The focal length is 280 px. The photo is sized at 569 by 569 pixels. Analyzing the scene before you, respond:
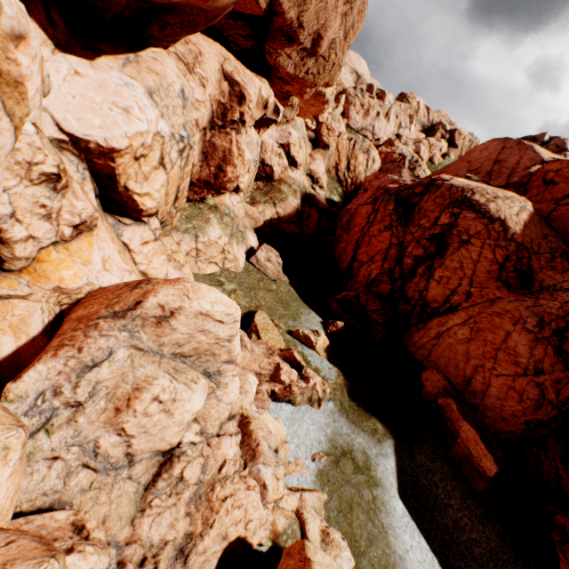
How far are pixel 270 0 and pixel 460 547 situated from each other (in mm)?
28138

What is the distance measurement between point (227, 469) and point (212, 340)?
4.04 meters

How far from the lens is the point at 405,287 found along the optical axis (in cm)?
2184

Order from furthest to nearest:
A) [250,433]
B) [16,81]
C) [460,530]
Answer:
[460,530] > [250,433] > [16,81]

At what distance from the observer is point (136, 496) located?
274 inches

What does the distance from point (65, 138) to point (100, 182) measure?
1.55m

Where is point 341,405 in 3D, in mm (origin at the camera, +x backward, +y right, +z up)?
(-14914, 3006, -6362)

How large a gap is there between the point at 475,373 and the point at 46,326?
847 inches

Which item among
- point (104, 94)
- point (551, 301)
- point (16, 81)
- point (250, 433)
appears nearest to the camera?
point (16, 81)

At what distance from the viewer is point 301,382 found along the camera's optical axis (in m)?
13.5

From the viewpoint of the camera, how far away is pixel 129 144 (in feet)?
26.5

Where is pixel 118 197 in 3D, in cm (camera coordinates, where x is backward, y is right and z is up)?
(-937, -546, 285)

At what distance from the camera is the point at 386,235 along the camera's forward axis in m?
23.2

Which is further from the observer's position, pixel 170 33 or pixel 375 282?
pixel 375 282

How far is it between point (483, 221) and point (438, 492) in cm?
1655

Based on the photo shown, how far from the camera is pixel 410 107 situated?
68.0 meters

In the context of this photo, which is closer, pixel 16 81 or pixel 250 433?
pixel 16 81

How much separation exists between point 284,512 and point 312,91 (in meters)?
31.7

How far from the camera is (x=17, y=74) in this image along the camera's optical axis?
546 cm

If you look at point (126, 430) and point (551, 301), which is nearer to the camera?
point (126, 430)

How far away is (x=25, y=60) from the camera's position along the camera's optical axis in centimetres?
544

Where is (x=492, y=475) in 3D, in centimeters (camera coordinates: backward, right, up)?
(-1237, 906, -829)

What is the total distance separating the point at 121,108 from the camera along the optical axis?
8.25m
